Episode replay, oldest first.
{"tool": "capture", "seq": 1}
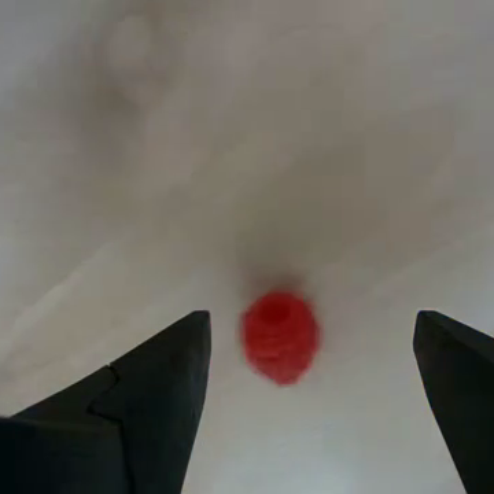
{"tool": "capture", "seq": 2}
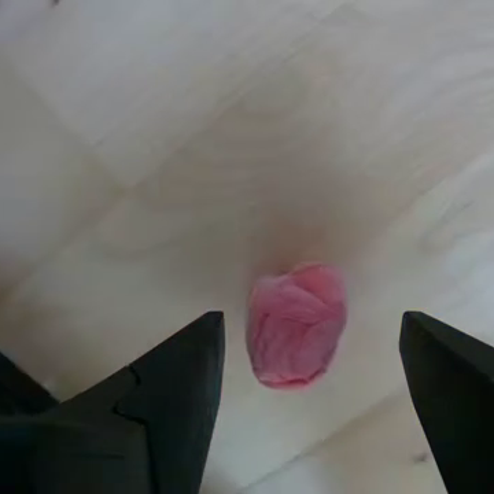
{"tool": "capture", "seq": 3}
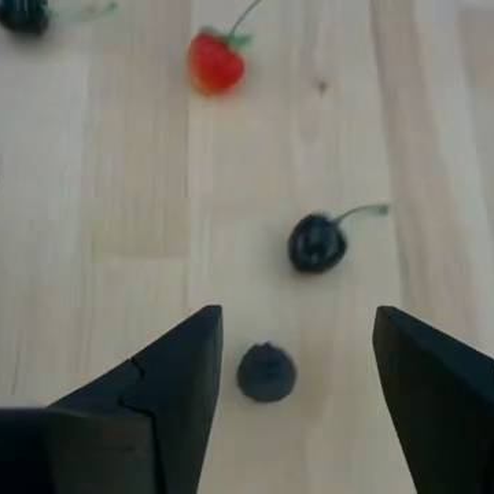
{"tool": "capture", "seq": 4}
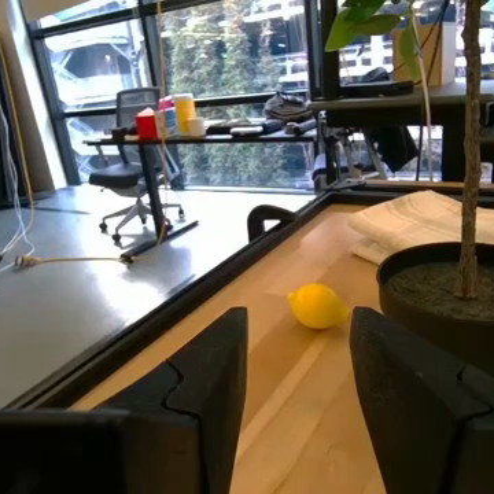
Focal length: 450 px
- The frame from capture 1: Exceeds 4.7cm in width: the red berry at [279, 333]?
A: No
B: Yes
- A: No
